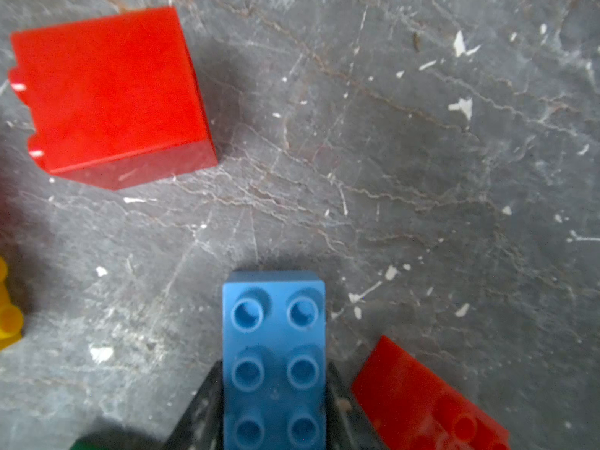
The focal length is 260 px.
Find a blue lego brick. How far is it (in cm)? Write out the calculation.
Location: (274, 363)
Edge pixels: (223, 363), (325, 362)
Size in the image = sqrt((325 - 223)^2 + (363 - 362)^2) = 102 px
Real size: about 3.2 cm
Depth = focal length * real size / size in the image = 260 * 3.2 / 102 = 8.2 cm
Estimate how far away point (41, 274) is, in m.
0.09
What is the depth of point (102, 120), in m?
0.06
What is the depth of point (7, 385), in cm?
8.8
